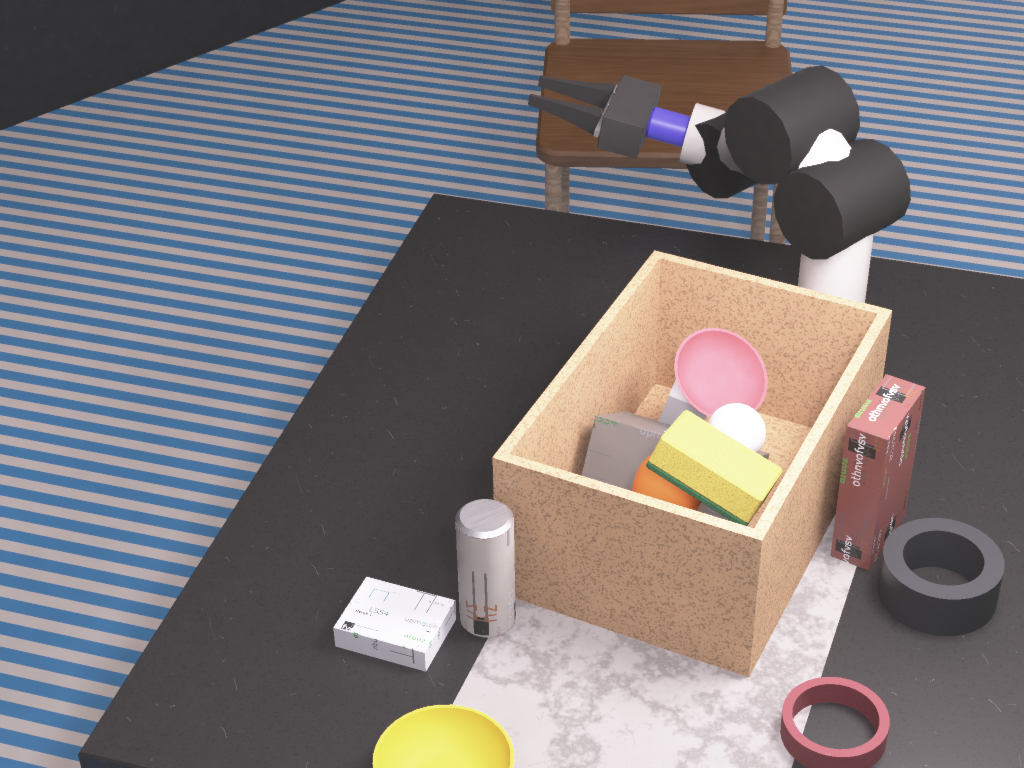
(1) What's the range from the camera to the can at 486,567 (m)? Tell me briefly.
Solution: About 1.62 meters.
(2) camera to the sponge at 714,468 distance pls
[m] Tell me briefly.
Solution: Approximately 1.60 meters.
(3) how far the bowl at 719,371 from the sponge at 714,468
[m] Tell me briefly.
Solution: About 0.24 meters, straight-line.
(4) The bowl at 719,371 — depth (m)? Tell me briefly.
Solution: About 1.82 meters from the camera.
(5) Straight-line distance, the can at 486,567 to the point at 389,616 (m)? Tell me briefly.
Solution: Around 0.12 meters.
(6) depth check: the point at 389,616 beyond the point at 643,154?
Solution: no
